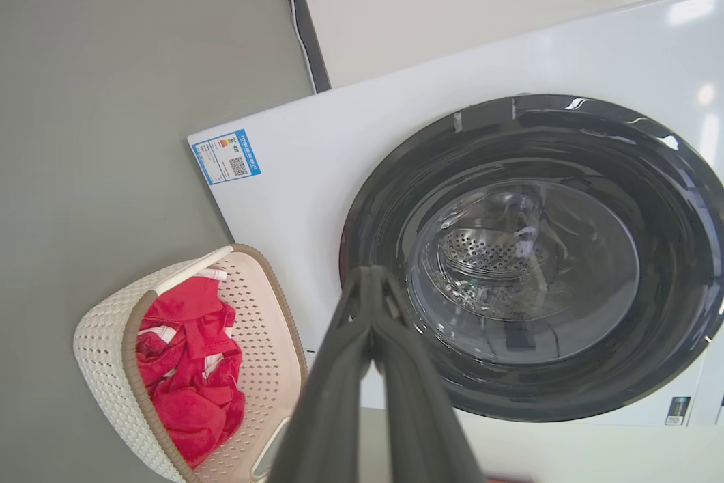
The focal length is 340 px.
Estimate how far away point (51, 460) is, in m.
0.314
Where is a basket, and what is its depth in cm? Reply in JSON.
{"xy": [265, 331], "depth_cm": 51.6}
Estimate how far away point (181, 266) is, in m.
0.376
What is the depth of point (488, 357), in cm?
53.4
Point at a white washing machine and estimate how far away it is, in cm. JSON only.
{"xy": [565, 171], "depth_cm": 39.5}
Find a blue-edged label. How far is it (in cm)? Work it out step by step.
Location: (222, 154)
Edges: (218, 137), (233, 179)
Span in pixels = √((233 - 218)² + (179 - 137)²) = 45 px
Real span ≈ 6.2 cm
Depth = focal length · real span / span in pixels = 340 · 6.2 / 45 = 46.8 cm
